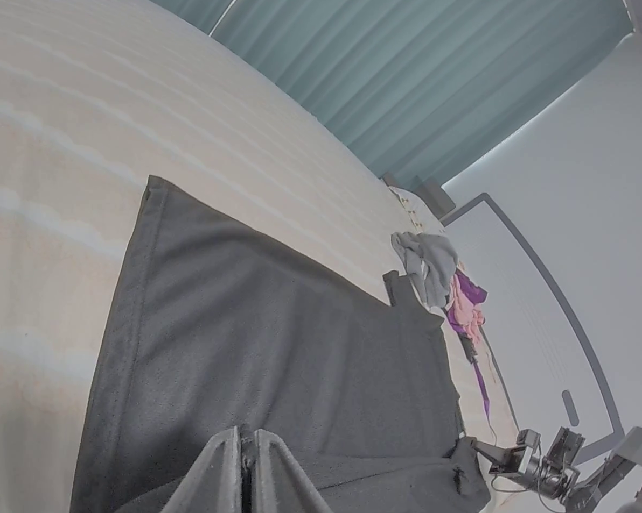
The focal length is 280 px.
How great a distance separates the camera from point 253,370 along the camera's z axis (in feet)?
0.56

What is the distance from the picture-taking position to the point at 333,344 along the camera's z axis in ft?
0.86

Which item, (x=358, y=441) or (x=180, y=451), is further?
(x=358, y=441)

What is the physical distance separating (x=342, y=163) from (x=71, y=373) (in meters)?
0.95

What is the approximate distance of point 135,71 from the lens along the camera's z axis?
0.30 metres

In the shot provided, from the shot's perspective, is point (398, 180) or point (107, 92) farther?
point (398, 180)

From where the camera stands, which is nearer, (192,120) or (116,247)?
(116,247)

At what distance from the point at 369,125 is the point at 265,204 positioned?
5.159ft

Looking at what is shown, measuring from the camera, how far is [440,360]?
52.1cm

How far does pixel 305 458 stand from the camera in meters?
0.16

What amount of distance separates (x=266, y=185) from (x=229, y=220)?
13.9 centimetres

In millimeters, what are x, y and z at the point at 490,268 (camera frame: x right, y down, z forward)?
(934, 41, 1485)

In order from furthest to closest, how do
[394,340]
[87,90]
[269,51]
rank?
[269,51]
[394,340]
[87,90]

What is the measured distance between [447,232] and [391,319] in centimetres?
152.7

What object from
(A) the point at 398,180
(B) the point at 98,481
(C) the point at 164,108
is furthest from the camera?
(A) the point at 398,180

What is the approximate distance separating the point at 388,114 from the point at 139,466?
6.178ft

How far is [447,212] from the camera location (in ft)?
6.03

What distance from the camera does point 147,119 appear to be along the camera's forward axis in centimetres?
24.9

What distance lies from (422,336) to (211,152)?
1.497 feet

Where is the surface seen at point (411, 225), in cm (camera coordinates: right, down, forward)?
(42.8, -14.8, 134.1)

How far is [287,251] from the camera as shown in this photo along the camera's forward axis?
0.930 ft

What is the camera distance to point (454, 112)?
167.5cm

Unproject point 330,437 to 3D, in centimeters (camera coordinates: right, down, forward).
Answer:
(1.3, 13.6, 18.9)
